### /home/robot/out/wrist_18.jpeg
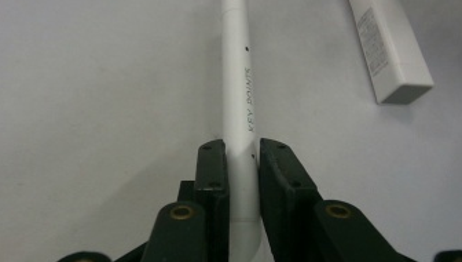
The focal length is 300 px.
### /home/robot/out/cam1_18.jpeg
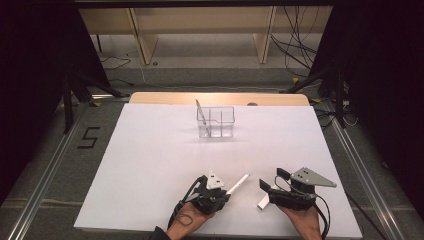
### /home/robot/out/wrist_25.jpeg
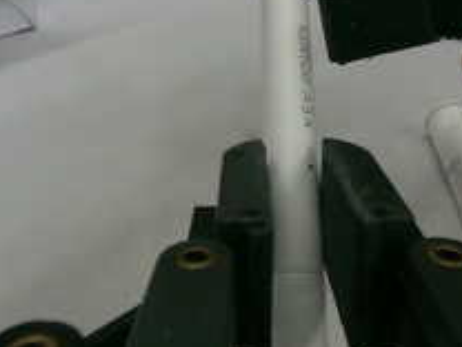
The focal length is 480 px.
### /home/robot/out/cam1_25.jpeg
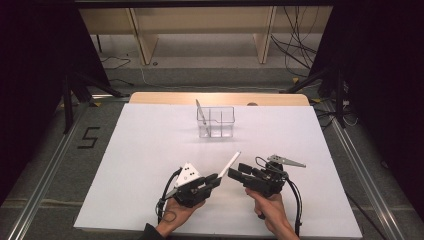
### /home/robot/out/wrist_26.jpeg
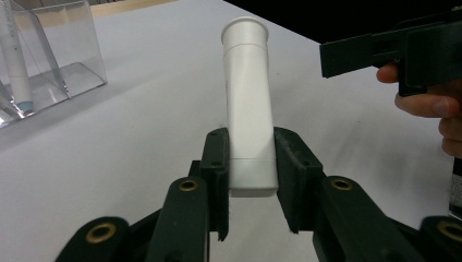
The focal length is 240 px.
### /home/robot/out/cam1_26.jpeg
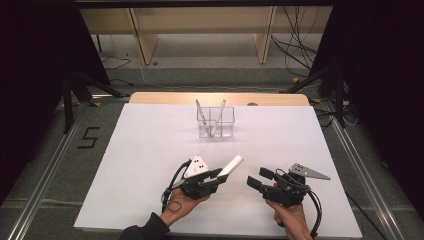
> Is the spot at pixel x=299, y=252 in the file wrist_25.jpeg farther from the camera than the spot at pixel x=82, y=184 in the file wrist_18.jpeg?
No
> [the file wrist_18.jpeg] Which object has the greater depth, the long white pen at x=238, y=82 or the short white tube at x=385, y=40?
The short white tube
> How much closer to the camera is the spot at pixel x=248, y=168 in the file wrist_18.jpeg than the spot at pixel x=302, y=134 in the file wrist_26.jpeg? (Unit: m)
0.160 meters
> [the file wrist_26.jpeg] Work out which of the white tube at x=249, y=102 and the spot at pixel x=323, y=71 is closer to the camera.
The white tube at x=249, y=102
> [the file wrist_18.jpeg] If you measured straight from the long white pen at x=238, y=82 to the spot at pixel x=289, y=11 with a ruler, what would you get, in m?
0.109 meters
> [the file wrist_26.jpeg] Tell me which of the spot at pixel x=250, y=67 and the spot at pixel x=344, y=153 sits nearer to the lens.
The spot at pixel x=250, y=67
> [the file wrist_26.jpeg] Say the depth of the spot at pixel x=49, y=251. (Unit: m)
0.144 meters
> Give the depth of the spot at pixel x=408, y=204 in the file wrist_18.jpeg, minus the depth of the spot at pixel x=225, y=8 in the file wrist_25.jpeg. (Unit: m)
-0.204 meters
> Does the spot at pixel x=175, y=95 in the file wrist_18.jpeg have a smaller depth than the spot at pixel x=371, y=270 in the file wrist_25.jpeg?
No
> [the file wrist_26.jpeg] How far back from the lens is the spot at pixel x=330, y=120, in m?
0.275 meters
